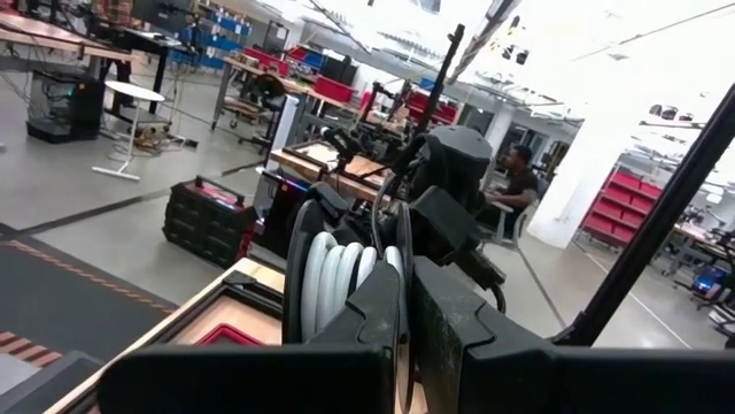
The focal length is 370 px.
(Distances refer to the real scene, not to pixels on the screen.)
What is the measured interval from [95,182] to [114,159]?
2.033 feet

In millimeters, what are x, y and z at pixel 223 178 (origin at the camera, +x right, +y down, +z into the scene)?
(-1546, -329, 3918)

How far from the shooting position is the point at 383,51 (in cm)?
517.2

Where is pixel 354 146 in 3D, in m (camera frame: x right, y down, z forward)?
(-0.099, -0.407, 2.397)

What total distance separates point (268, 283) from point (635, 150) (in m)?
5.64

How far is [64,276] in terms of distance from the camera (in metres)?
1.81

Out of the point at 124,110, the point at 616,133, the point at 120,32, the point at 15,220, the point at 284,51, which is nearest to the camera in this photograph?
the point at 15,220

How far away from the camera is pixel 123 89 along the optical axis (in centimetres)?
287.6

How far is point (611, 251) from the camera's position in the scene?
18.144ft

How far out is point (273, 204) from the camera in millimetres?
2727

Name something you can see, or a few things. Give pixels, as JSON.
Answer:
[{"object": "small black round disc", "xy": [296, 255]}]

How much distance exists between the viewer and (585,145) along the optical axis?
4.85m

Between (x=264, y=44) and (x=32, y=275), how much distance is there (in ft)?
14.55

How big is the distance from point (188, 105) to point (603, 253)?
21.555 feet

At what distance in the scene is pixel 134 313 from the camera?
5.778ft

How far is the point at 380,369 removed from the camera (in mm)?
34

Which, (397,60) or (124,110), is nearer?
(124,110)

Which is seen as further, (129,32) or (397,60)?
(397,60)
